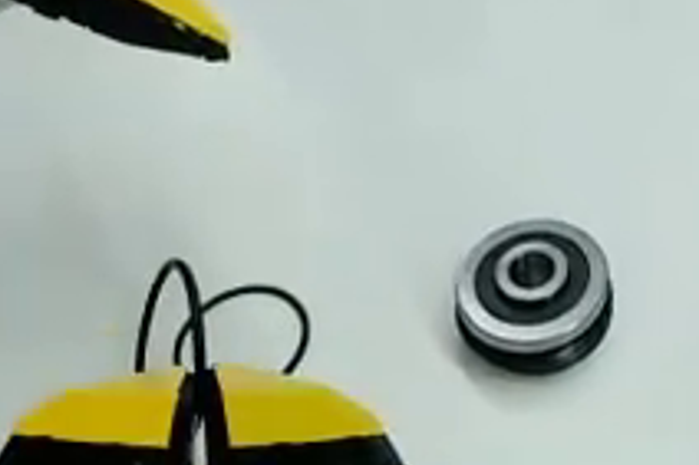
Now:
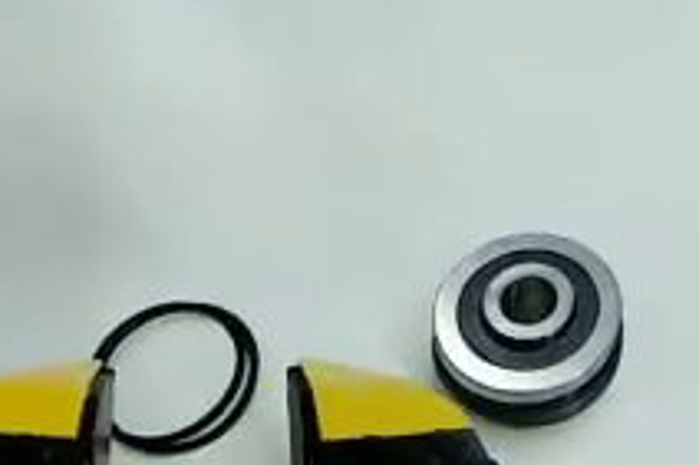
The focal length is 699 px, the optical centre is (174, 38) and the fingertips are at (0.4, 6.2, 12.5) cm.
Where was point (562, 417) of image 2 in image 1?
[561, 366]
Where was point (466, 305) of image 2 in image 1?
[482, 274]
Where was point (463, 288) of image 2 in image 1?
[479, 262]
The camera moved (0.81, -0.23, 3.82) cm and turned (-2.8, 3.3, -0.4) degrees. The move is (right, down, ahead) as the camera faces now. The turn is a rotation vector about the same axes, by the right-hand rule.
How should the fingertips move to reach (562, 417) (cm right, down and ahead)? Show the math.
In image 1: (561, 366)
Lens distortion: too large to triangulate
Depth: about 11.2 cm
Right of the camera: about 8.0 cm
Down from the camera: about 7.8 cm
From the fingertips = (right, down, depth) - fingertips = (8.0, 7.8, 11.2) - (0.4, 6.2, 12.5) = (7.6, 1.6, -1.3) cm
Would closing now pinch that exact spot? no
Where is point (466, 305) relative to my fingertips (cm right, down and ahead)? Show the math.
In image 1: (482, 274)
Lens distortion: significant, but it mostly cancels in the depth
With the camera's turn undone = (482, 274) rotated by (2.8, -3.3, 0.4) degrees = (429, 234)
Shift in y = 234 - 305 = -71 px
Pixels from centre = 234 - 38 = 196 px
Depth = (focal length * move down - pixels from centre * move ahead) / shift = (699 * (-0.23) - 196 * 3.82) / (-71) = (-160.77 - 748.72) / (-71) = -909.49 / (-71) = 12.8 cm
Right of the camera: about 6.0 cm
Down from the camera: about 5.5 cm
From the fingertips = (right, down, depth) - fingertips = (6.0, 5.5, 12.8) - (0.4, 6.2, 12.5) = (5.6, -0.7, 0.3) cm
Would closing now pinch that exact spot? no
